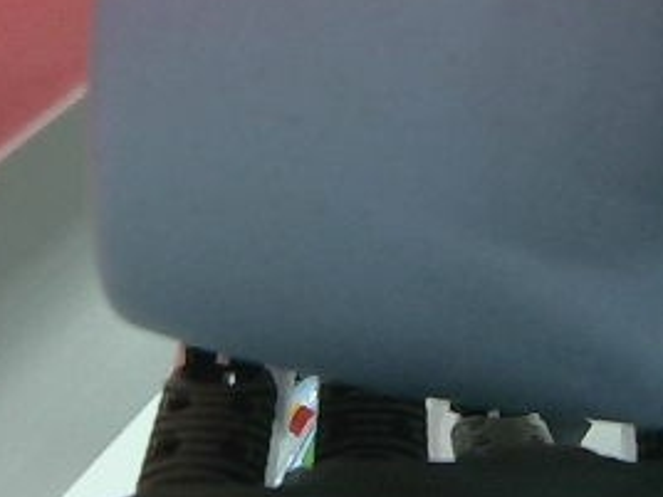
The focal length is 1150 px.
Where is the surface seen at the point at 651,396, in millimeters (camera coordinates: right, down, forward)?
(35, 16, 126)

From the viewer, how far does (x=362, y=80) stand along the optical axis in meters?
0.115

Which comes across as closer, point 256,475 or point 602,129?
point 602,129

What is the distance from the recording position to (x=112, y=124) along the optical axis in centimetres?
12.1

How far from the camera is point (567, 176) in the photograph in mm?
113

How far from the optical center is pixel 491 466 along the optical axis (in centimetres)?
10.3

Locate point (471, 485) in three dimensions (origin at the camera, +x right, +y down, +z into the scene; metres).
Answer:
(0.012, 0.020, 0.100)

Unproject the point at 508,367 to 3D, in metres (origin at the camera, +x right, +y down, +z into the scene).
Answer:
(0.020, 0.013, 0.127)

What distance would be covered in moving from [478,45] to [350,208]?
21 mm

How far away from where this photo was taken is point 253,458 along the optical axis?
0.155m

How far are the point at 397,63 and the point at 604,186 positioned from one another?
0.024 meters

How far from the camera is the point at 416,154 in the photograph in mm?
115

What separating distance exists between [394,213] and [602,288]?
0.075 ft

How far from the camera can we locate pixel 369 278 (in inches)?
4.78

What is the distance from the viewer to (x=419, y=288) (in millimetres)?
121

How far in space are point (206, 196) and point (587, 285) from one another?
4.1 centimetres

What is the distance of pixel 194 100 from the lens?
119 millimetres
